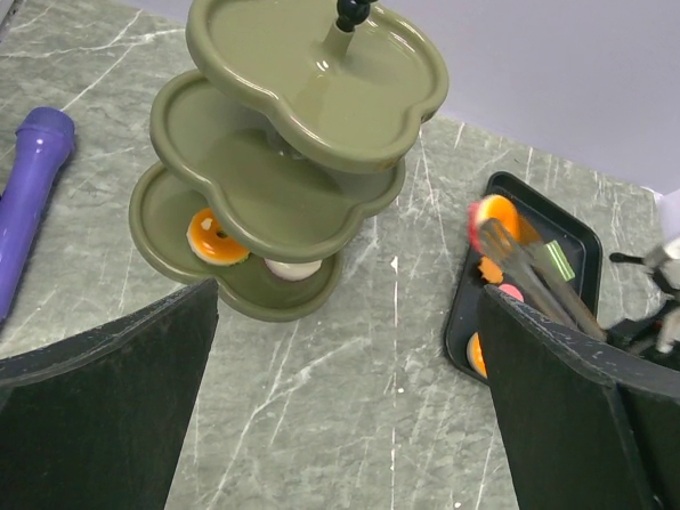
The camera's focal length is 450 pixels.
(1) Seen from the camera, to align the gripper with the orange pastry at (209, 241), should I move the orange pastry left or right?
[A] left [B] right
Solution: [B]
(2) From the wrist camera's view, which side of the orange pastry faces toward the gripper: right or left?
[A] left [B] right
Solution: [B]
